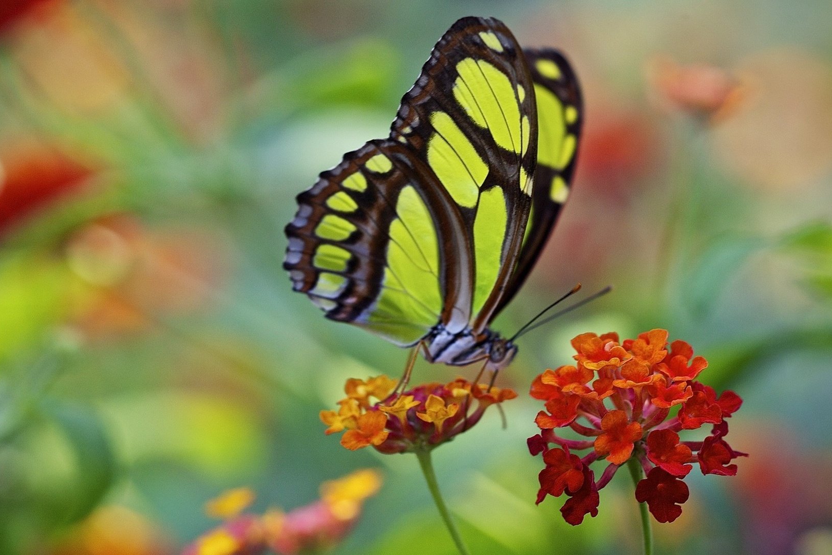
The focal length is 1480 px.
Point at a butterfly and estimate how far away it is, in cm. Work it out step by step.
Position in the image: (446, 198)
Endpoints: (366, 328), (541, 50)
Size in the image = √((541 − 366)² + (328 − 50)²) = 328 px
Physical size ≈ 5.2 cm
Depth = focal length × physical size ÷ size in the image = 1480 × 5.2 ÷ 328 = 23.5 cm
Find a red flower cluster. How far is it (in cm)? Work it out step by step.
Position in the image: (628, 421)
Endpoints: (528, 441), (739, 403)
Size in the image = √((739 − 528)² + (441 − 403)²) = 214 px
Physical size ≈ 2.7 cm
Depth = focal length × physical size ÷ size in the image = 1480 × 2.7 ÷ 214 = 18.7 cm
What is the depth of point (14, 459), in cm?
29.8
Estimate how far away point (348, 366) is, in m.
0.305
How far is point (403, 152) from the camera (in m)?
0.222
